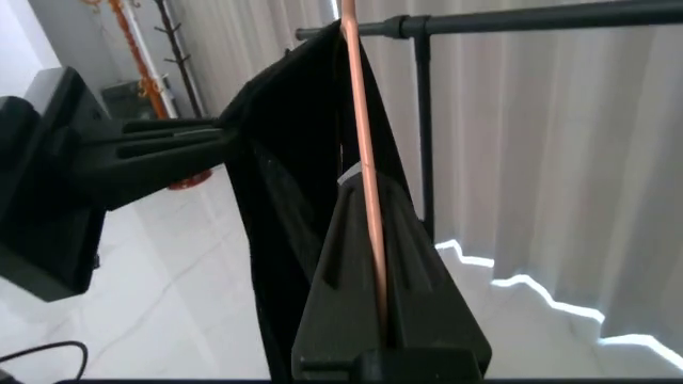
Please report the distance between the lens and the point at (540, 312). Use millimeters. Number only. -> 1295
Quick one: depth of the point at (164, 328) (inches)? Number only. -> 61.0
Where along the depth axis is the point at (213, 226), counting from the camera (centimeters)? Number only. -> 217.2
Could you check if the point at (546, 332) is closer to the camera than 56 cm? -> No
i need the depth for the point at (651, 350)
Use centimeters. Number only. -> 109.1
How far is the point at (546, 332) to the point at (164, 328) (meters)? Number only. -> 1.571
